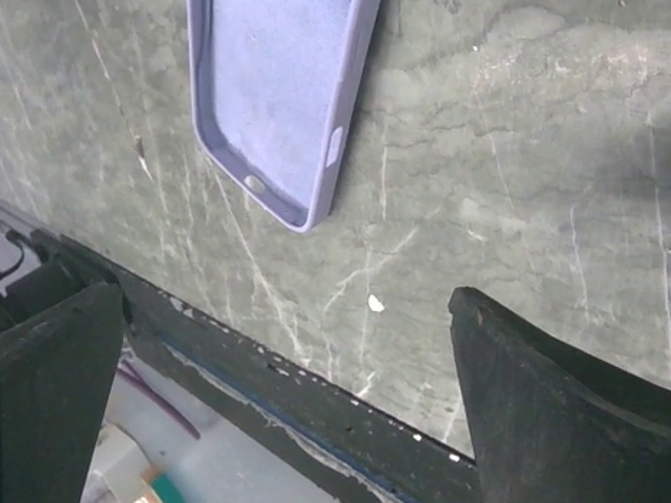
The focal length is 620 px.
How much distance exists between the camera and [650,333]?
175mm

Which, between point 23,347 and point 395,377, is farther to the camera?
point 395,377

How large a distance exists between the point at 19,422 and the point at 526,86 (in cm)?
13.6

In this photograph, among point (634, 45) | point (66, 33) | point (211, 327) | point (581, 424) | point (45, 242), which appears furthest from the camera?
point (45, 242)

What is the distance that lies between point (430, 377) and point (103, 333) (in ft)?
0.533

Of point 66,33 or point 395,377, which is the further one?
point 66,33

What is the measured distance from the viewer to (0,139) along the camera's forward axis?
587mm

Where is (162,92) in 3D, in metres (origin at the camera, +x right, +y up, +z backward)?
(-0.085, 0.079, -0.299)

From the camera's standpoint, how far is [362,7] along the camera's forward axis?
168 millimetres

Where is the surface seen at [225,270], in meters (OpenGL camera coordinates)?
(-0.064, -0.010, -0.358)

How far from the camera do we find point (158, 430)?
75.9 centimetres

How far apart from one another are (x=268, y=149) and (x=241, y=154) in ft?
0.073

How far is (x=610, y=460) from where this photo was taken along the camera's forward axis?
7.2 cm

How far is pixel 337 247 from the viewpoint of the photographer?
26.2cm

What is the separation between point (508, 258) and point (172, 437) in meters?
0.611

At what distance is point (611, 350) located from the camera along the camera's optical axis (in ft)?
0.618

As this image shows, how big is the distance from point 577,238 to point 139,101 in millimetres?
237

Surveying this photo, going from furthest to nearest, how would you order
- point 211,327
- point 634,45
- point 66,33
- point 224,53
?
1. point 211,327
2. point 66,33
3. point 224,53
4. point 634,45

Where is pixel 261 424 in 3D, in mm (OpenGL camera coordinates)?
(-53, -122, -444)

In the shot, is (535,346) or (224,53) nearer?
(535,346)

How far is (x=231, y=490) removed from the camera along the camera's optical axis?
64.4 centimetres

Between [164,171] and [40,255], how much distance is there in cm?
36.4

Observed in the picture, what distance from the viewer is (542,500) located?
9.3 centimetres
